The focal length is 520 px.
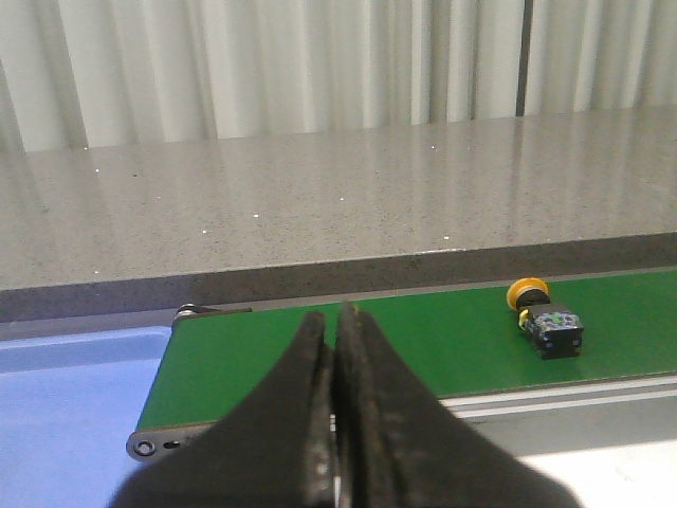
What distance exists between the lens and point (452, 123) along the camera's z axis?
1.176 metres

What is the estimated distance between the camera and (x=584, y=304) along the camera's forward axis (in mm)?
499

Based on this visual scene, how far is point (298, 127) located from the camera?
116.1 centimetres

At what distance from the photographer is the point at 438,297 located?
52.2 centimetres

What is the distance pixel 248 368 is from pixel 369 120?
81.8 cm

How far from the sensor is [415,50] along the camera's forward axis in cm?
110.9

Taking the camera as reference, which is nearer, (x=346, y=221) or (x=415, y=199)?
(x=346, y=221)

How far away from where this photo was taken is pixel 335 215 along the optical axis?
27.11 inches

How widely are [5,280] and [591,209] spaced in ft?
2.262

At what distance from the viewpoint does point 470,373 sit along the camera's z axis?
421 millimetres

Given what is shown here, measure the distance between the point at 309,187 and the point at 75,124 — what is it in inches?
24.72

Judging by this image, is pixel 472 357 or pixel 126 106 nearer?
pixel 472 357

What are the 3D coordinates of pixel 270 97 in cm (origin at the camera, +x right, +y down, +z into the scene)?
(-15.0, -28.8, 112.9)

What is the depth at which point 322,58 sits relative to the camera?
1105mm

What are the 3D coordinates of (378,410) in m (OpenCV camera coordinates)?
(0.006, 0.026, 0.077)

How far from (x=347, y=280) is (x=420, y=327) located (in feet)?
0.397

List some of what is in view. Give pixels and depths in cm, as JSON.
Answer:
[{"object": "blue tray", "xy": [63, 406], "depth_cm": 51.7}, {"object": "belt", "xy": [423, 339], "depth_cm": 46.4}, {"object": "button", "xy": [542, 313], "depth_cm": 44.3}]

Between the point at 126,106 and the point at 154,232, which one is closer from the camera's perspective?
the point at 154,232
